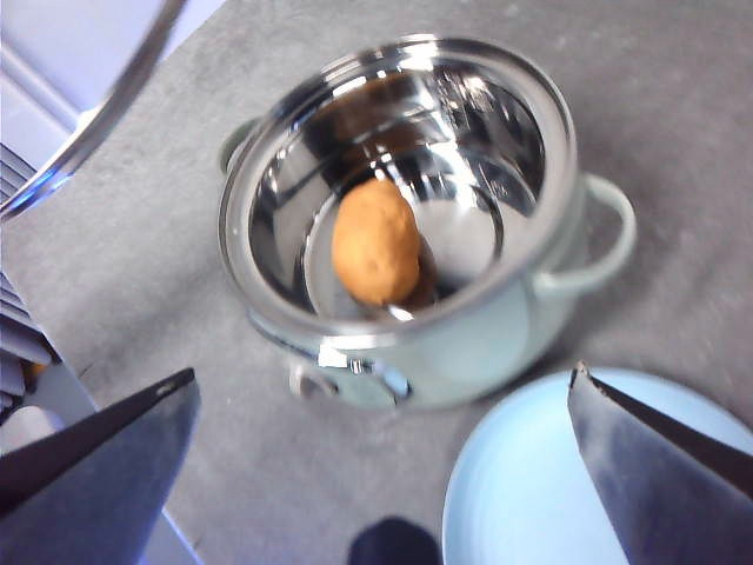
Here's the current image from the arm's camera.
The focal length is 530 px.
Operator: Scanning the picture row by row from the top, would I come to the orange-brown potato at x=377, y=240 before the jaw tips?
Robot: yes
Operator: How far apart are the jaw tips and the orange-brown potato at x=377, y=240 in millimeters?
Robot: 232
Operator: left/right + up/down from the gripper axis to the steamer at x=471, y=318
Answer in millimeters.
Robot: 46 right and 49 down
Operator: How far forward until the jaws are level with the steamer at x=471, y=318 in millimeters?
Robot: 142
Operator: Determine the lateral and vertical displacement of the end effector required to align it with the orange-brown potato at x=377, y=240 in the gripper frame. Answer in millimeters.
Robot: 5 left and 32 down
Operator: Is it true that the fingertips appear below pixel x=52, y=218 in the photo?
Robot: yes
